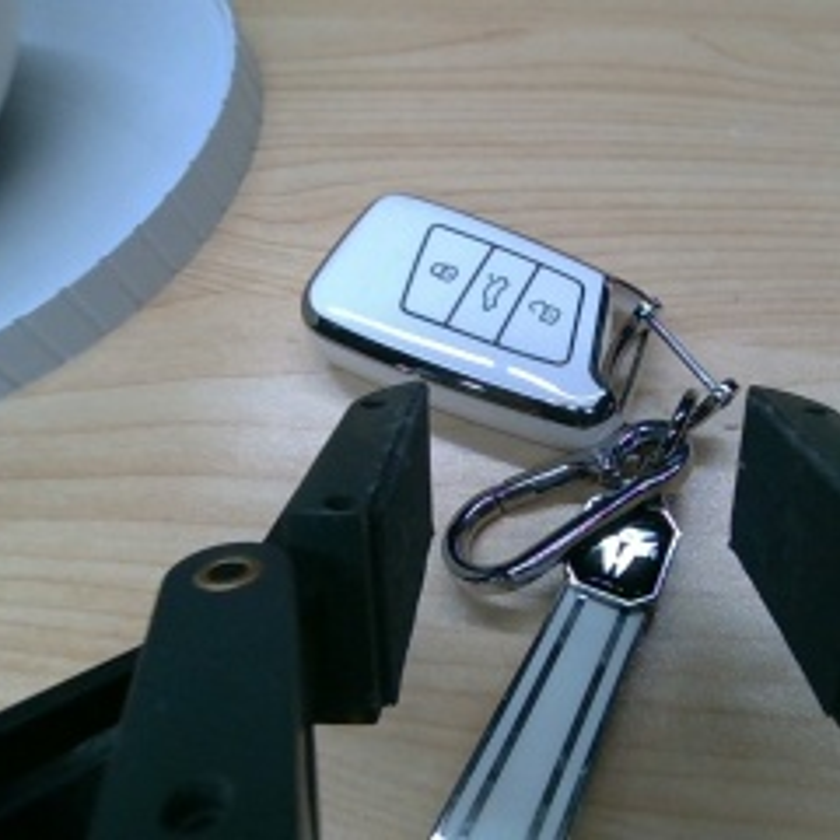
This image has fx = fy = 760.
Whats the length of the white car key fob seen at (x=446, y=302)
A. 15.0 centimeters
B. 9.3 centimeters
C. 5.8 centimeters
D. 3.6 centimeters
C
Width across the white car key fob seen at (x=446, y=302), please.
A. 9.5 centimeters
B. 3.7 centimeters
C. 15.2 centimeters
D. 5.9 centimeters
B
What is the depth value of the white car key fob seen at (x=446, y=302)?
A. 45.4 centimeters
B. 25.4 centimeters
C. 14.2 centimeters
C
